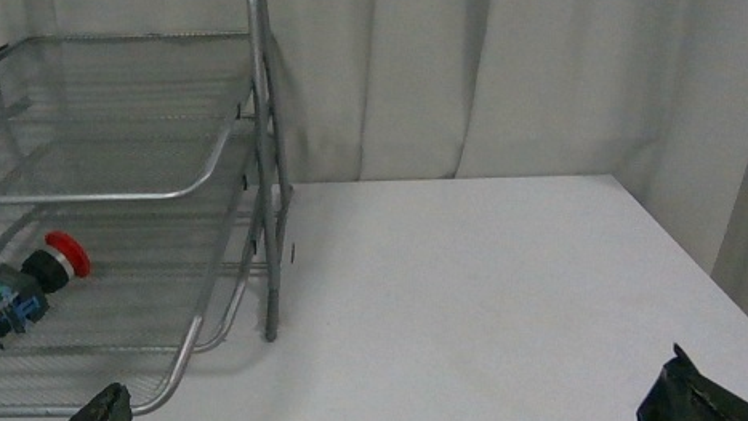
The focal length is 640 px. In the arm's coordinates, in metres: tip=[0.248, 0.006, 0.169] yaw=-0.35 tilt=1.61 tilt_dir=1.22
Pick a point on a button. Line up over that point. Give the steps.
Button: at (18, 287)
Going straight down, the gripper lands: below the image
Error right in the image ~ -0.201 m
Error up in the image ~ 0.264 m
Image right, in the arm's axes = (cos(yaw), sin(yaw)) = (cos(-0.35), sin(-0.35)) = (0.939, -0.343)
Image up, in the arm's axes = (-sin(yaw), cos(yaw)) = (0.343, 0.939)
Move = error right * image right + error up * image up = -0.201 * (0.939, -0.343) + 0.264 * (0.343, 0.939) = (-0.098, 0.317) m
Goal = tip + move = (0.248, 0.006) + (-0.098, 0.317) = (0.150, 0.323) m
Distance to move = sqrt((-0.098)**2 + 0.317**2) = 0.332 m
Lined up to begin with (within 0.02 m)? 0.332 >= 0.02, so no
